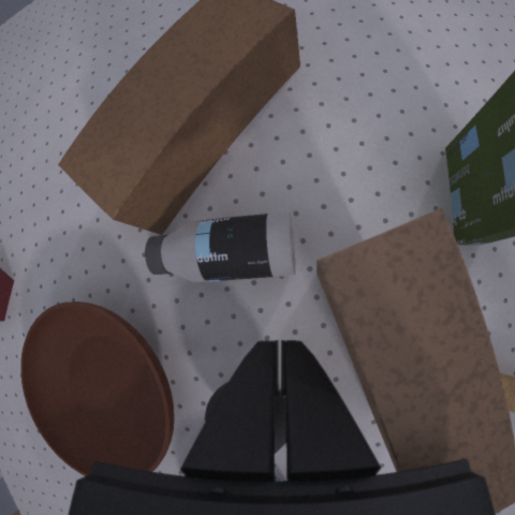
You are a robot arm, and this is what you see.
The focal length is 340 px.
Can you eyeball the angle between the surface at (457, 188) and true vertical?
approximately 0°
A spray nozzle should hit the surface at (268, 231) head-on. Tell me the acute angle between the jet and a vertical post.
approximately 18°
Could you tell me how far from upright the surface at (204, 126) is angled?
approximately 0°
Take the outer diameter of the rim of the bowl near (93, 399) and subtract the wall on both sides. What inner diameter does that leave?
approximately 157 mm
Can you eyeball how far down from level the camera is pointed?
approximately 79°
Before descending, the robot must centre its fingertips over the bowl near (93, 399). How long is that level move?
approximately 189 mm
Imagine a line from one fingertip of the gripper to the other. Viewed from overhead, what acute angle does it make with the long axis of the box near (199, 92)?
approximately 52°
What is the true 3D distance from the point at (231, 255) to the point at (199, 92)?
approximately 111 mm
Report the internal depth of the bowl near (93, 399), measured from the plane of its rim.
approximately 38 mm
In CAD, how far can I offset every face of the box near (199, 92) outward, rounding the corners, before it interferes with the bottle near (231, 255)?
approximately 5 mm
